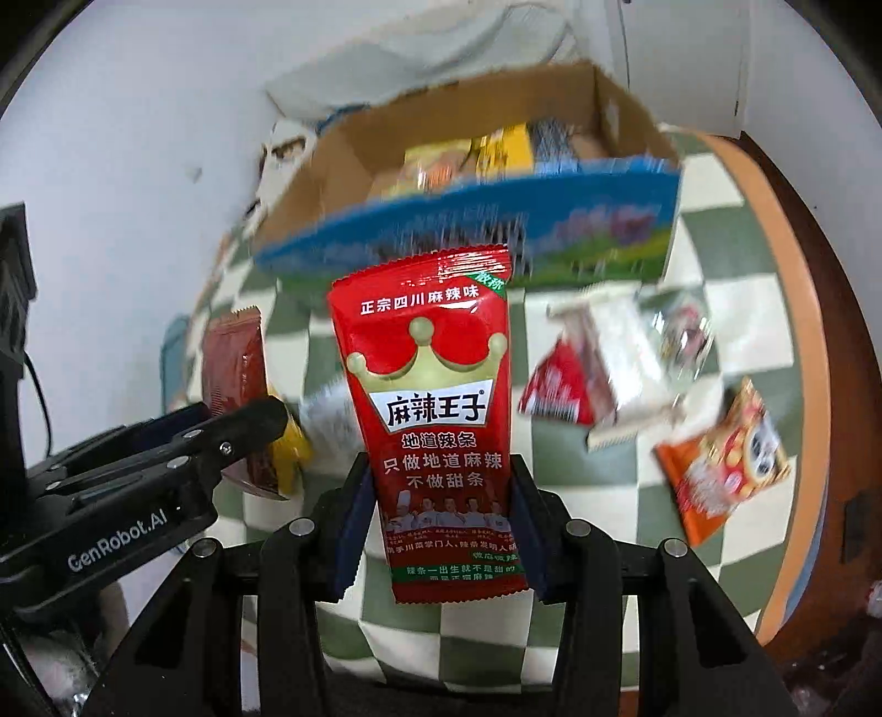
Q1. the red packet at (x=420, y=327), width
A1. 1.7 inches

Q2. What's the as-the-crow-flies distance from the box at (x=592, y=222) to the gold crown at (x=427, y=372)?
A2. 7.4 inches

